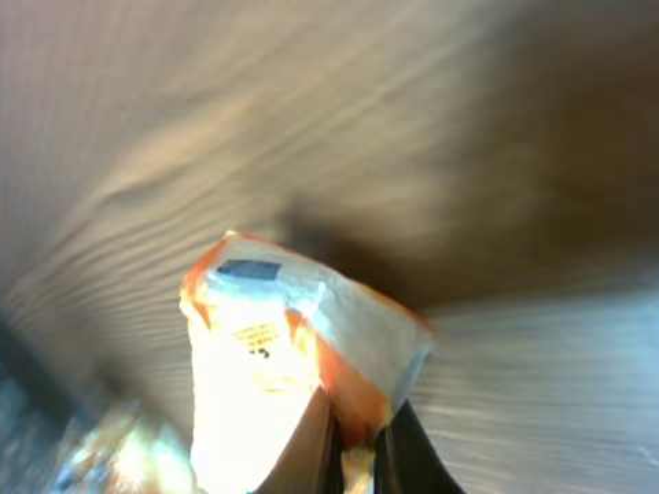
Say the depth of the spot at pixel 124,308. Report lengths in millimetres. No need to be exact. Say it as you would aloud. Two hundred thirty-six millimetres.
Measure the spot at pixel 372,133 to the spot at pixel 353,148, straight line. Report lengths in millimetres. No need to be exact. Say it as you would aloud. Six millimetres.
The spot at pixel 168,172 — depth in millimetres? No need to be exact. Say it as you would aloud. One hundred forty-three millimetres.
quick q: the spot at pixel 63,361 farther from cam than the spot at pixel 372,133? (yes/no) Yes.
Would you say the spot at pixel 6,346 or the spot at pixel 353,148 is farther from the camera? The spot at pixel 6,346.
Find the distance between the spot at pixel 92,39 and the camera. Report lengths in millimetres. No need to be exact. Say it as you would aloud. One hundred thirty-one millimetres.
